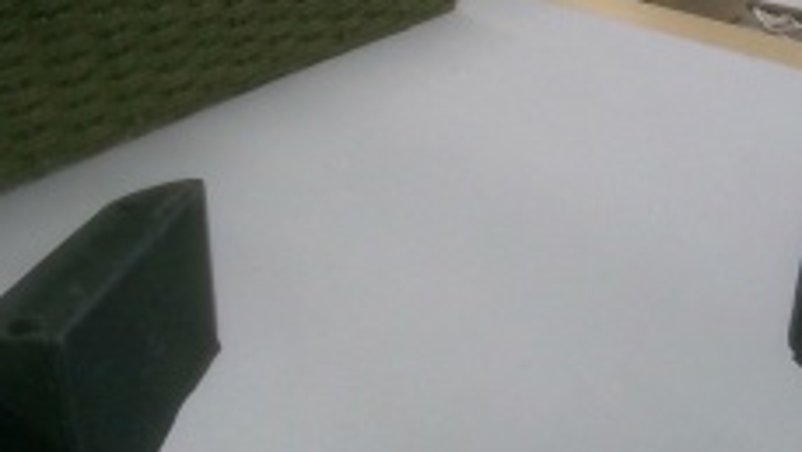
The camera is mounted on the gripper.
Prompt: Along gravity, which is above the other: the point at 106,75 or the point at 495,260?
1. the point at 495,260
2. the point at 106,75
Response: 2

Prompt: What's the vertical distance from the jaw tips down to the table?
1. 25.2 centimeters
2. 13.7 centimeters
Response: 2

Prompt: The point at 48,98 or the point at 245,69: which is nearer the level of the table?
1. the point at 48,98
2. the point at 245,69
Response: 2

